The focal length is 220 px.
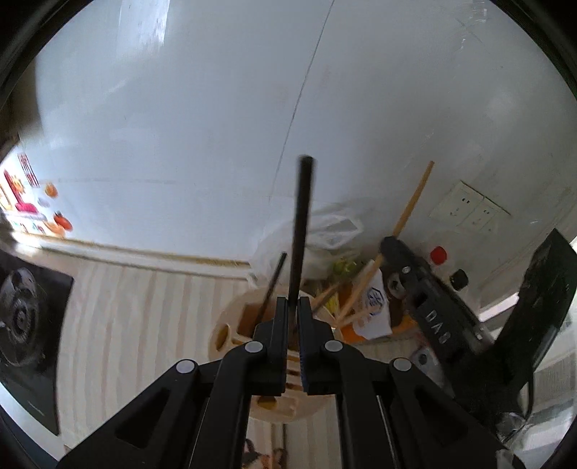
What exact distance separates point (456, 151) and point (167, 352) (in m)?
0.547

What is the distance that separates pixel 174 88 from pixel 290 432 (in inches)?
19.89

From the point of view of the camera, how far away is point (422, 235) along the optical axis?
1.159 feet

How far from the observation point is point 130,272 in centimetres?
36.2

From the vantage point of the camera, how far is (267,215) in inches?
12.07

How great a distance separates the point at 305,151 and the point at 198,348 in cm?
35.1

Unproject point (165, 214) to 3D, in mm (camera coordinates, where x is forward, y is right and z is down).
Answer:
(286, -188, -47)

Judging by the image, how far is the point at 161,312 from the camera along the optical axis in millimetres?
345

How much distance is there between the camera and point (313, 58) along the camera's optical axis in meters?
0.141

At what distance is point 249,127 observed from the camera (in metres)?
0.198

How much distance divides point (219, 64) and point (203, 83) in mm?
24

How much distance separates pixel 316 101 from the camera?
17.9cm

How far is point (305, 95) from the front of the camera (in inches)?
6.80

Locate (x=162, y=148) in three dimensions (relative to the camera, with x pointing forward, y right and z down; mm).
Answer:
(201, -147, -110)

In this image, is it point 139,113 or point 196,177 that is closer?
point 139,113

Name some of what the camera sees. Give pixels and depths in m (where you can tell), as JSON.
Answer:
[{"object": "white wall", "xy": [216, 126], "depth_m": 0.192}, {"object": "plastic bag", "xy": [325, 231], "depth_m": 0.304}, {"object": "black chopstick", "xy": [303, 224]}, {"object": "striped wooden counter", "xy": [144, 318], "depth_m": 0.328}, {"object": "round wooden utensil holder", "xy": [231, 336]}, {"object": "wooden chopstick", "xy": [415, 198]}]

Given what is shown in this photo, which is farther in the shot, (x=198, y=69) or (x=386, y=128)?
(x=386, y=128)

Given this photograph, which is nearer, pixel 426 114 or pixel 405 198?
pixel 426 114
